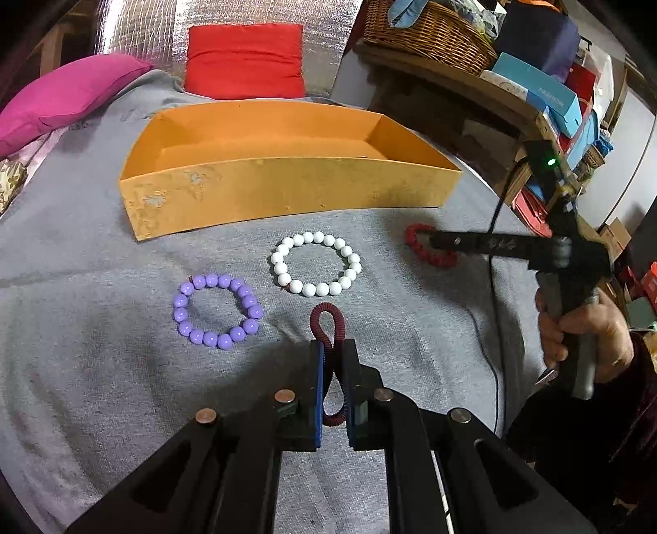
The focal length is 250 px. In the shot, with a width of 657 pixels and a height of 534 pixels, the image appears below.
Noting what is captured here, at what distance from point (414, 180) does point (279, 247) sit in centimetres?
16.8

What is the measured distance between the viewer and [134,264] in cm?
15.5

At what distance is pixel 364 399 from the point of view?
72mm

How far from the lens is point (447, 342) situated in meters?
0.180

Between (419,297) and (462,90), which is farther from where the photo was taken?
(462,90)

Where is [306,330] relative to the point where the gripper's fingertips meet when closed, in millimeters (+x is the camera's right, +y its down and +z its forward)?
(-14, -4, 30)

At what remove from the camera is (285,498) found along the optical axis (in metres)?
0.098

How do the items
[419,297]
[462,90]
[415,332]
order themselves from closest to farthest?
[415,332], [419,297], [462,90]

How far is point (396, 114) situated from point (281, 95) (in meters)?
0.672

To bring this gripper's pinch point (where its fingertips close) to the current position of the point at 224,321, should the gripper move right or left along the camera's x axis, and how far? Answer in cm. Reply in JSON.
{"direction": "left", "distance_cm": 6.5}

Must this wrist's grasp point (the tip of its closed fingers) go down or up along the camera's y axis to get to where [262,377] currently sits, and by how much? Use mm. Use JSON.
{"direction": "down", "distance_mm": 20}

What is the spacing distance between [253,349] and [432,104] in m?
1.175

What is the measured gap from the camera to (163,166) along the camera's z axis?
0.779 ft

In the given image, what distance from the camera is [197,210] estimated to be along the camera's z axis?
17.7 cm

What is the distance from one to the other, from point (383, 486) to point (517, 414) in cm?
14.0

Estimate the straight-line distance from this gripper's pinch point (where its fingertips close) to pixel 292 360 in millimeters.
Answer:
29

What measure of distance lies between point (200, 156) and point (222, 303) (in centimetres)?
22.5

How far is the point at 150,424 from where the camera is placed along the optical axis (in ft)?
0.323

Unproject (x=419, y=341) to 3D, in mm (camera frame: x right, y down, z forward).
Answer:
(68, 43, 174)

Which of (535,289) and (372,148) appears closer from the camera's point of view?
(535,289)

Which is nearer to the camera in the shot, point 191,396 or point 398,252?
point 191,396

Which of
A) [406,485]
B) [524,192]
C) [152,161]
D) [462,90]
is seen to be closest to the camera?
[406,485]

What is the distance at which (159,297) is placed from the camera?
14.6cm

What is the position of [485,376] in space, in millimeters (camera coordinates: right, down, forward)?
(131, 78, 170)

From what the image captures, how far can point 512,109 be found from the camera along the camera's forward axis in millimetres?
361

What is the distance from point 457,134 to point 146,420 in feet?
3.679

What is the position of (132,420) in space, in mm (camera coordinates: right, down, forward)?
(-113, 79, 95)
